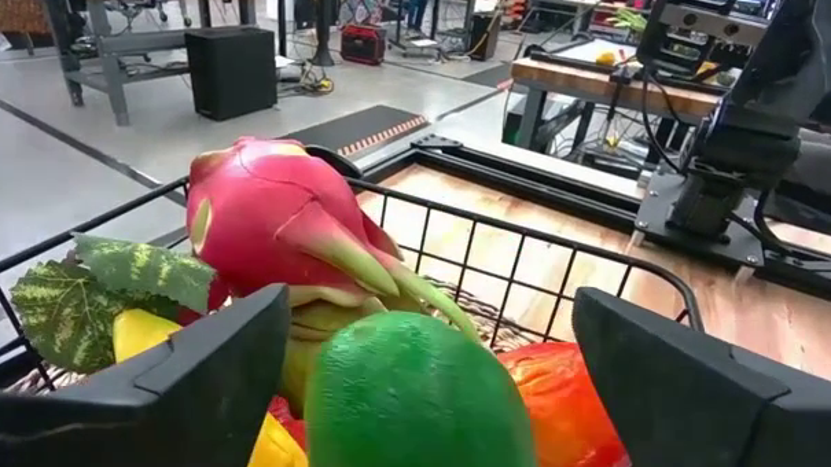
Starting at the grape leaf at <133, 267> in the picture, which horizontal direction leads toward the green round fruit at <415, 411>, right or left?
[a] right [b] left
a
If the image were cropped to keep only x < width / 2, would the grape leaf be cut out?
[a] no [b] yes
a
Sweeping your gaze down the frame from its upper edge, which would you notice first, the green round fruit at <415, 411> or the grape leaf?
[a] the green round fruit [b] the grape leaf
b
